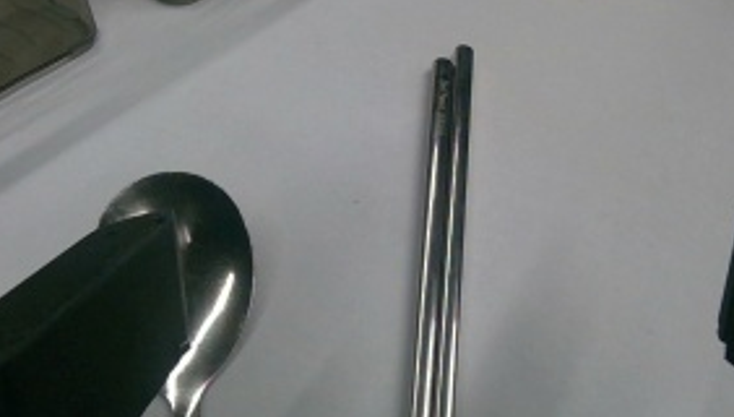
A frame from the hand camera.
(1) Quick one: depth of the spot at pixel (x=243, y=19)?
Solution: 21.3 cm
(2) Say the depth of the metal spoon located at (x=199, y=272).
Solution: 13.6 cm
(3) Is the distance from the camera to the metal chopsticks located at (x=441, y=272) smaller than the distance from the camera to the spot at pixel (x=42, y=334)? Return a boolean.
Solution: false
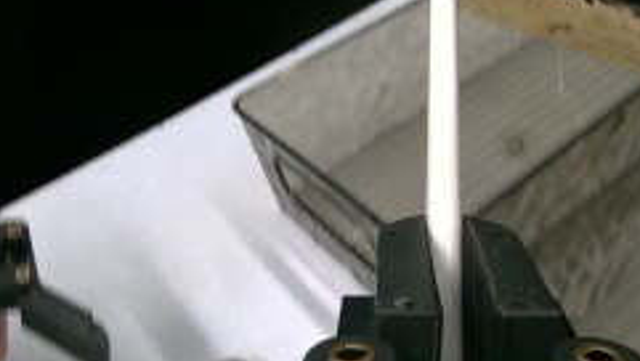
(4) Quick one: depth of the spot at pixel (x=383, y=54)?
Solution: 35.1 cm
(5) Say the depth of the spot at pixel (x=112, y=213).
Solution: 39.5 cm
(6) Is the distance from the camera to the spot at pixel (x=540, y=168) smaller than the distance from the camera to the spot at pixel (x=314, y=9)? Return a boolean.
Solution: true
